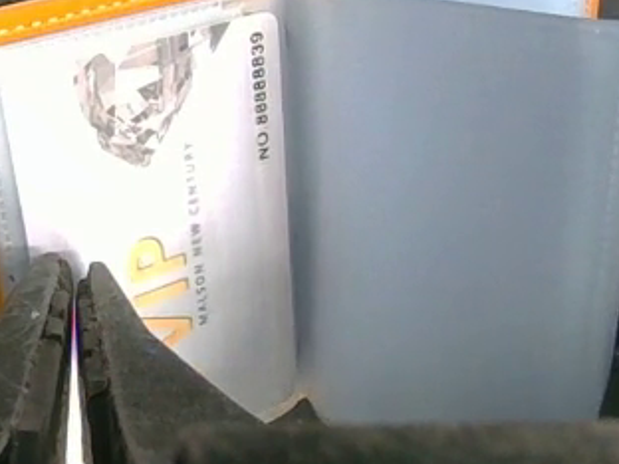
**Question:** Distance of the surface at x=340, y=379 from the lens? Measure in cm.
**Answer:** Around 18.8 centimetres.

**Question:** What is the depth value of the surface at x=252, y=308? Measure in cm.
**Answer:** Around 18.0 centimetres.

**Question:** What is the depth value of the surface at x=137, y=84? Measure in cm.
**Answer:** Around 14.5 centimetres.

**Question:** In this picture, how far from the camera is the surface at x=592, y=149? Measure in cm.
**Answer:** Around 14.1 centimetres.

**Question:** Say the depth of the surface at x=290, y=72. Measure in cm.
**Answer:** Around 16.8 centimetres.

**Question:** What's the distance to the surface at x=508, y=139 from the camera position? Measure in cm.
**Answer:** Around 14.9 centimetres.

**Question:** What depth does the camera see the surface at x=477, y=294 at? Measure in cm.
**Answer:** Around 16.1 centimetres.

